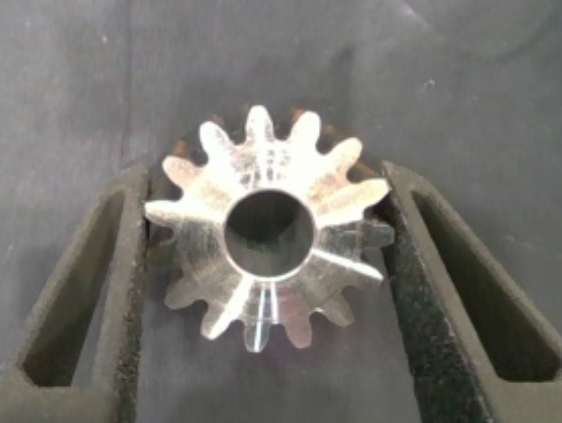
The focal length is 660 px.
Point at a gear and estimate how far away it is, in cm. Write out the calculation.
Location: (257, 276)
Endpoints: (258, 106), (278, 323)
Apparent size = sqrt((278 - 258)^2 + (323 - 106)^2) = 218 px
True size ≈ 3.7 cm
Depth = focal length * true size / apparent size = 660 * 3.7 / 218 = 11.2 cm
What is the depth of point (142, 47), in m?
0.137
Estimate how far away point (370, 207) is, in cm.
11.2
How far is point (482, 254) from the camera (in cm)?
9.4
